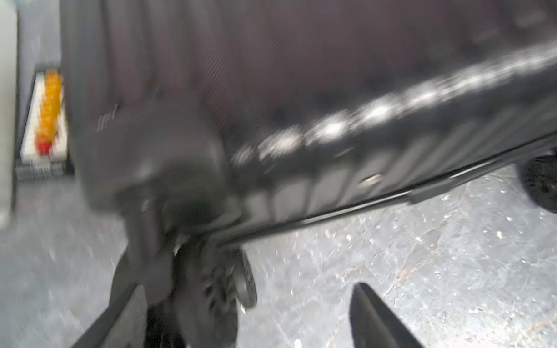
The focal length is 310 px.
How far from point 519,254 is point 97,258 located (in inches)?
16.87

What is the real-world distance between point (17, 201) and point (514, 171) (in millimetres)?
556

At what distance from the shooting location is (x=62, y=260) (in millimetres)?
323

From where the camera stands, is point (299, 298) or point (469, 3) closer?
point (469, 3)

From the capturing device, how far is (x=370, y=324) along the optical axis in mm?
84

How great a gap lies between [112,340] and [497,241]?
0.366m

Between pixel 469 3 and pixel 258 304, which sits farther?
pixel 258 304

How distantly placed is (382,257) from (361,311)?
25.9cm

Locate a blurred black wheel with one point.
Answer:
(210,310)

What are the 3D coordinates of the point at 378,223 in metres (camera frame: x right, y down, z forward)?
(0.101, 0.045, 0.340)

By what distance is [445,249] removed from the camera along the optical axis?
0.336m

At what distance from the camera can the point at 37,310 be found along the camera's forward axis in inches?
12.30

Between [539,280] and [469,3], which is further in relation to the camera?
[539,280]

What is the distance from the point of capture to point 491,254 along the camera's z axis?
0.337 meters

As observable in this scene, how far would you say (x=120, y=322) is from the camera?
81 mm

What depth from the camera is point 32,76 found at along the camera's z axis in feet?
1.211

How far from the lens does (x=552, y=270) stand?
0.336 metres

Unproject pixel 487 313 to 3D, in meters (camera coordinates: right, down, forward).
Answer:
(0.189, 0.117, 0.326)
